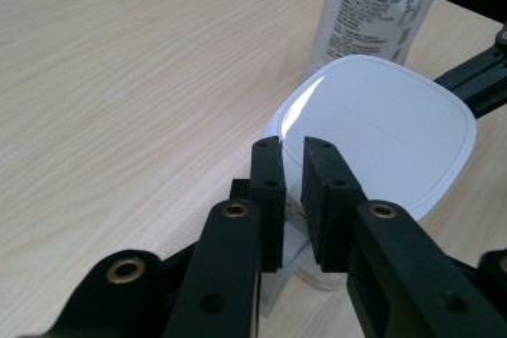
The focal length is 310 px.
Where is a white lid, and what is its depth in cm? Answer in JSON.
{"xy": [399, 124], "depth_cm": 12.5}
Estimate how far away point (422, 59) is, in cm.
36.2
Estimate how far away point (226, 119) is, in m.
0.29
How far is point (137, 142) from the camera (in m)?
0.27
